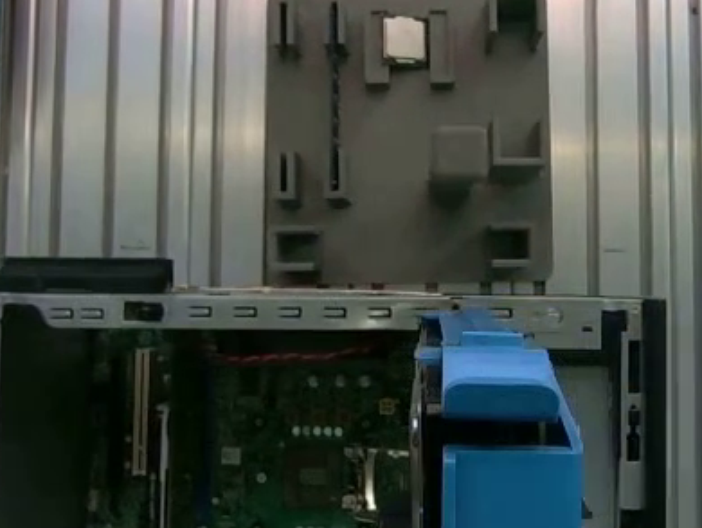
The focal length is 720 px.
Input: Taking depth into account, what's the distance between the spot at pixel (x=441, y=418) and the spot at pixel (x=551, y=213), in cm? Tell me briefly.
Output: Close to 42.9 centimeters.
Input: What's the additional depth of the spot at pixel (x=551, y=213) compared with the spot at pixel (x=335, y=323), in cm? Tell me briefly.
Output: 16.1 centimeters more distance.
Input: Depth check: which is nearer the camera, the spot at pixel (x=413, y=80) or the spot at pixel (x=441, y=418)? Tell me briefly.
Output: The spot at pixel (x=441, y=418) is closer.
